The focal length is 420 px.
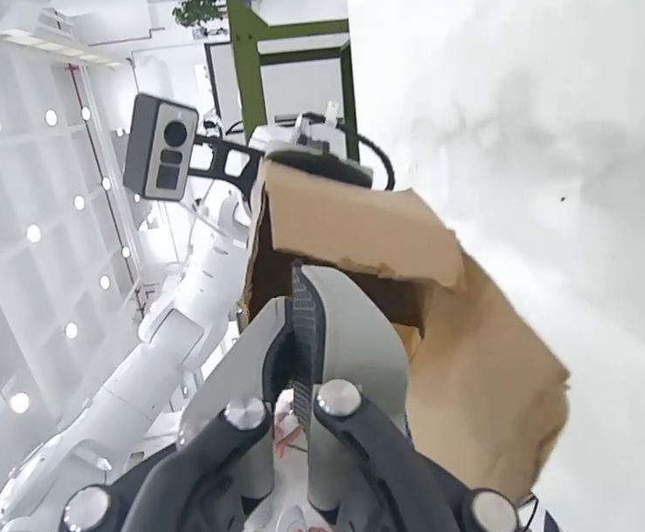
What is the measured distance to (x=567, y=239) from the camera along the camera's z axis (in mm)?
269

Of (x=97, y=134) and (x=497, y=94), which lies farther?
(x=97, y=134)

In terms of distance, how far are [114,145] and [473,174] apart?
24.672 ft

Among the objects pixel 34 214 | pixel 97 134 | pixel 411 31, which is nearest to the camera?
pixel 411 31

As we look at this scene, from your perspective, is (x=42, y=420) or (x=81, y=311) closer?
(x=42, y=420)

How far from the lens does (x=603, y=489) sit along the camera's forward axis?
0.868 feet

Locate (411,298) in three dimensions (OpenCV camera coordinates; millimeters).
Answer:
(39, 14, 187)

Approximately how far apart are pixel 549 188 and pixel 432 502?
26.8 cm

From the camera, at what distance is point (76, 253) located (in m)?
5.961

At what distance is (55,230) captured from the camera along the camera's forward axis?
5626 mm

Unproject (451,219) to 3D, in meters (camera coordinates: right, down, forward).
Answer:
(0.129, -0.049, 0.423)

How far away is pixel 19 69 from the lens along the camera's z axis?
17.490 ft

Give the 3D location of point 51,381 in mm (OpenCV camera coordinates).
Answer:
(-3491, 1460, 5002)

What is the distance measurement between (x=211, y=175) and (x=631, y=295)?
0.294 metres

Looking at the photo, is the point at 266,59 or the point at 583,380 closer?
the point at 583,380

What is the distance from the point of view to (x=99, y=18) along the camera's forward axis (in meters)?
5.678

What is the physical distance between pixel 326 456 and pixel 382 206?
11.4 cm

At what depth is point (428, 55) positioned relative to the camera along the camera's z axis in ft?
1.338

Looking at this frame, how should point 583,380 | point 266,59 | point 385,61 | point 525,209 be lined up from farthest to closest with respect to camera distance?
point 266,59 → point 385,61 → point 525,209 → point 583,380

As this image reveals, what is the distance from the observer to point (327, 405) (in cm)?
8.0

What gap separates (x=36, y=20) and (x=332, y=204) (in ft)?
19.342

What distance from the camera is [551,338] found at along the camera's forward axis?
300 millimetres

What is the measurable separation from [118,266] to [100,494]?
7626 mm
